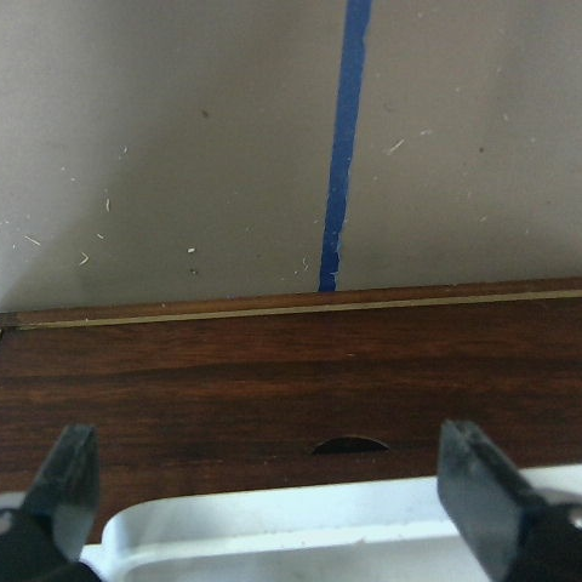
- forward gap from the fingertips along the tool axis to the white bar handle seen at column 313, row 535: 0.035 m
- the white bar handle seen at column 313, row 535 L-R distance from jaws: right by 0.019 m
